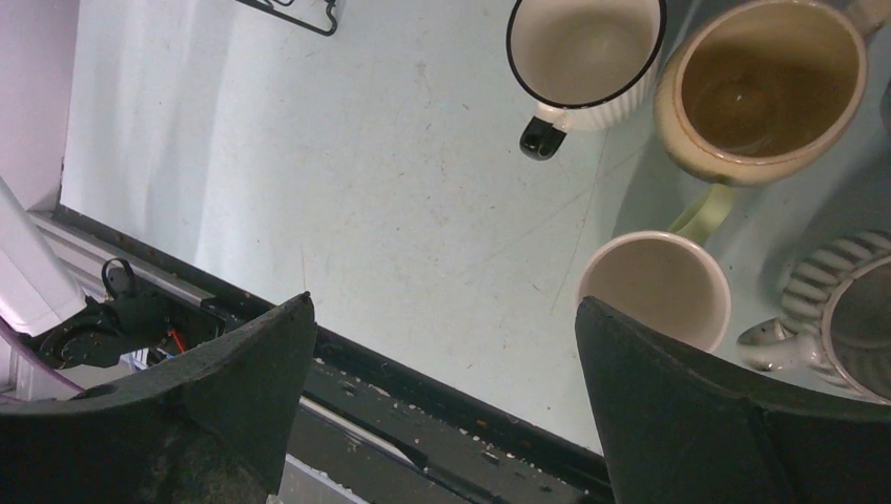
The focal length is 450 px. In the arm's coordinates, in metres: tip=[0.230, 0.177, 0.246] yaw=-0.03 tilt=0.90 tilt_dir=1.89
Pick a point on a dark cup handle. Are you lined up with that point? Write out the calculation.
Dark cup handle: pixel (542, 137)
Spot straight below the gripper: (563, 256)
Gap right in the image ~ 0.001 m
Gap up in the image ~ 0.080 m
Image right, in the arm's axes = (cos(yaw), sin(yaw)) = (cos(-0.03), sin(-0.03)) = (1.000, -0.030)
Image up, in the arm's axes = (-sin(yaw), cos(yaw)) = (0.030, 1.000)
Move = gap right * image right + gap up * image up = 0.001 * (1.000, -0.030) + 0.080 * (0.030, 1.000) = (0.003, 0.080) m
Goal = tip + move = (0.230, 0.177) + (0.003, 0.080) = (0.233, 0.257) m
Distance to move = sqrt(0.003**2 + 0.080**2) = 0.080 m
Lined up (within 0.02 m)? 0.080 >= 0.02, so no
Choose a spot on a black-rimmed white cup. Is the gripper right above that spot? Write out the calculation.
Black-rimmed white cup: pixel (583, 42)
Spot straight below the gripper: (563, 256)
Gap right in the image ~ 0.015 m
Gap up in the image ~ 0.162 m
Image right, in the arm's axes = (cos(yaw), sin(yaw)) = (cos(-0.03), sin(-0.03)) = (1.000, -0.030)
Image up, in the arm's axes = (-sin(yaw), cos(yaw)) = (0.030, 1.000)
Move = gap right * image right + gap up * image up = 0.015 * (1.000, -0.030) + 0.162 * (0.030, 1.000) = (0.020, 0.162) m
Goal = tip + move = (0.230, 0.177) + (0.020, 0.162) = (0.250, 0.339) m
Distance to move = sqrt(0.020**2 + 0.162**2) = 0.163 m
Lined up (within 0.02 m)? 0.163 >= 0.02, so no
